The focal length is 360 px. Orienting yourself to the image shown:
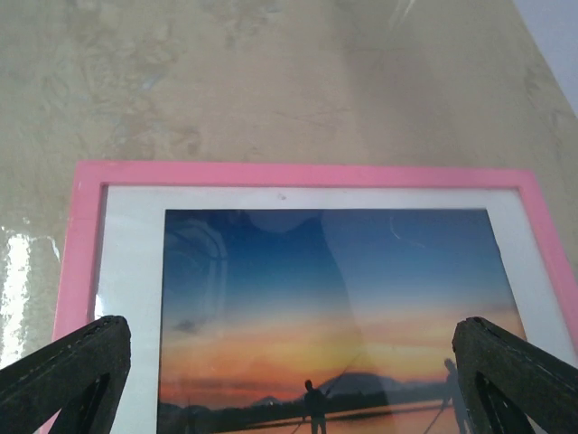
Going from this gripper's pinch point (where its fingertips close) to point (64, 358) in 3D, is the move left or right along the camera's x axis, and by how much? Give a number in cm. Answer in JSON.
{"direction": "left", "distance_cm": 4.5}

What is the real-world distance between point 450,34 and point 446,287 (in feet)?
1.13

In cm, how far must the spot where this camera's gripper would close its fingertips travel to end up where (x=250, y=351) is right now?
18.2

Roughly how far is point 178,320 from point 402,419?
0.607 feet

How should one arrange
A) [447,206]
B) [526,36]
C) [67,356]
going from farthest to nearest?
1. [526,36]
2. [447,206]
3. [67,356]

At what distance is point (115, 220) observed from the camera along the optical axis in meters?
0.28

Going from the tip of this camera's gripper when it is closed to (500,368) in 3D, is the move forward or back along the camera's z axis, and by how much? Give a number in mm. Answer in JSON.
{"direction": "back", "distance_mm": 21}

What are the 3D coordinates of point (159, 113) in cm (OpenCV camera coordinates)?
(-12.1, -9.5, 32.8)

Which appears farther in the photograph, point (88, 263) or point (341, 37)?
point (341, 37)

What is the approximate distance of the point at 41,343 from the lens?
0.24 m

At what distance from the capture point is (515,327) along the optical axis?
1.036 feet

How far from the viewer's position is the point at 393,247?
0.32 meters

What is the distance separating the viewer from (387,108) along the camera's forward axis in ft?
1.27

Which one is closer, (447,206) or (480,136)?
(447,206)

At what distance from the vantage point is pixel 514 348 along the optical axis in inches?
2.81

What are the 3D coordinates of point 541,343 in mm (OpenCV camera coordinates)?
(223, 113, 310)

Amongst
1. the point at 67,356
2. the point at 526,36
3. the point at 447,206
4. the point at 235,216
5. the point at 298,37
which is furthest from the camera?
the point at 526,36

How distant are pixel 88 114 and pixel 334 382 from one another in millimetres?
308

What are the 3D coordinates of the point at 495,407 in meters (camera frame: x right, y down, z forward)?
(0.047, 0.043, 0.079)

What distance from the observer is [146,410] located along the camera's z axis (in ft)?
0.77

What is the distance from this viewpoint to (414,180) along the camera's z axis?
35.6cm

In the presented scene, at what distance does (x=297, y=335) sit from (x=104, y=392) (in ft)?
0.67

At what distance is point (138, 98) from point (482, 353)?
0.34 meters

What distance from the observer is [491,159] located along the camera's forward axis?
0.39m

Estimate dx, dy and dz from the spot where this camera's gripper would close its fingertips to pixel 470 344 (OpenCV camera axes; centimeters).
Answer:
(4.4, -0.1, -0.9)

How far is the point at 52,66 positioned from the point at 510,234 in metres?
0.47

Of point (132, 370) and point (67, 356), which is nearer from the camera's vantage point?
point (67, 356)
